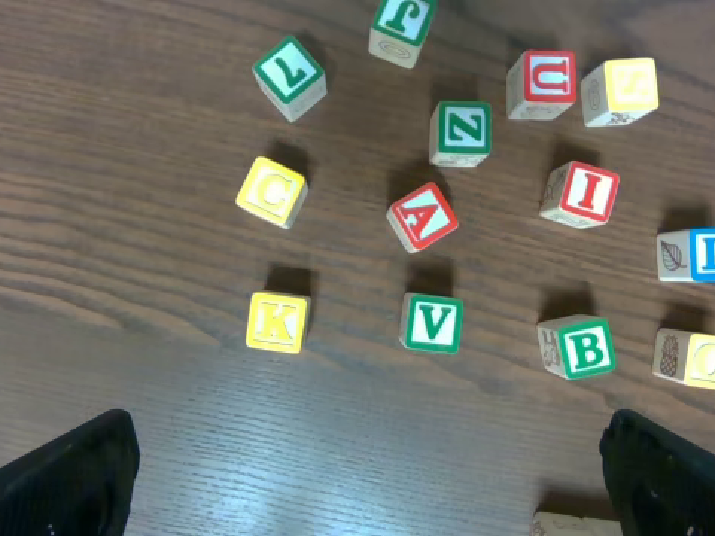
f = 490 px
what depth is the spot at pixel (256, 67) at roughly 267 mm
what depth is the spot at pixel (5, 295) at roughly 290 mm
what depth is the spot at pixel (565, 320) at roughly 279 mm
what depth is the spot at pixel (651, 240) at roughly 300 mm
